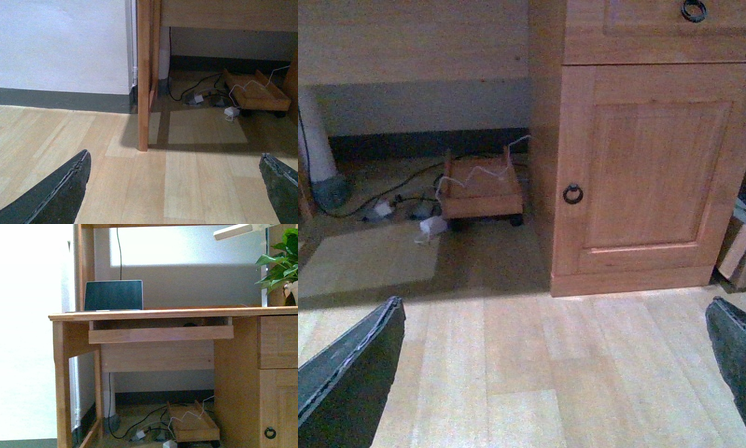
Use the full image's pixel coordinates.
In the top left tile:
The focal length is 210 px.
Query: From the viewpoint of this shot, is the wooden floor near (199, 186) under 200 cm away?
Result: Yep
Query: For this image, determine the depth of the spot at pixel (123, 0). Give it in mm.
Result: 973
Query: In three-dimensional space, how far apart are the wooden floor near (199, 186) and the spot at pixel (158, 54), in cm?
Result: 70.1
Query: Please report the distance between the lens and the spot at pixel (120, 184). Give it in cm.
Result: 70.9
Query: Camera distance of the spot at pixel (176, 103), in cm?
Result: 119.5
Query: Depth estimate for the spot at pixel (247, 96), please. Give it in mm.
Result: 1127
